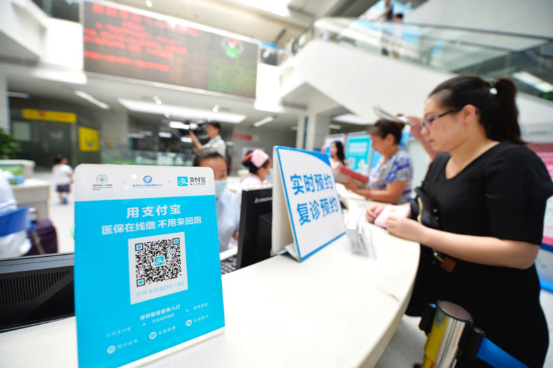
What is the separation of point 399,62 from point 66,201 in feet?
25.0

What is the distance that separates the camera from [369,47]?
4.42 m

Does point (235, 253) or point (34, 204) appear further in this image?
point (34, 204)

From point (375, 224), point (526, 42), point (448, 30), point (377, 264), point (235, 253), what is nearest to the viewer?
point (377, 264)

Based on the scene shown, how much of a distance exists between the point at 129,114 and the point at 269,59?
722 centimetres

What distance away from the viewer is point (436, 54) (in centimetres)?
352

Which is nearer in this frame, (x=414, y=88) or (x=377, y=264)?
(x=377, y=264)

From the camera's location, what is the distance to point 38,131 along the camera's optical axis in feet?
26.7

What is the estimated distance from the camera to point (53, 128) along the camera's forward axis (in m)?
8.27

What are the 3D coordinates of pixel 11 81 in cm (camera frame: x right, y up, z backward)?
(-748, 289, -595)

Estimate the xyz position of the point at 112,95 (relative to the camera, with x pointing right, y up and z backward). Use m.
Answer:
(-4.93, 2.67, -6.32)

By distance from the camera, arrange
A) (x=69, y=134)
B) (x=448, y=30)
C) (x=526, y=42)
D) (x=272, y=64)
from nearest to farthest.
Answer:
(x=526, y=42)
(x=448, y=30)
(x=272, y=64)
(x=69, y=134)

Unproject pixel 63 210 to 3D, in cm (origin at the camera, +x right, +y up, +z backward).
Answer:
(-435, -53, -431)

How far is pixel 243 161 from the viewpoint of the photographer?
212 centimetres

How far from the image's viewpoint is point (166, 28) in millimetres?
4309

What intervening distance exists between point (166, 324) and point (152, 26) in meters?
5.65

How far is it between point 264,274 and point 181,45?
5399 mm

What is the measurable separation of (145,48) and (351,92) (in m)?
4.38

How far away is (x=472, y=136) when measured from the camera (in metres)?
0.84

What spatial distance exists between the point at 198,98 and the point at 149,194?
6.38 m

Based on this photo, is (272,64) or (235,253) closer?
(235,253)

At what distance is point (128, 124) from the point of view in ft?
32.2

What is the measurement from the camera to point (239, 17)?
6363 mm
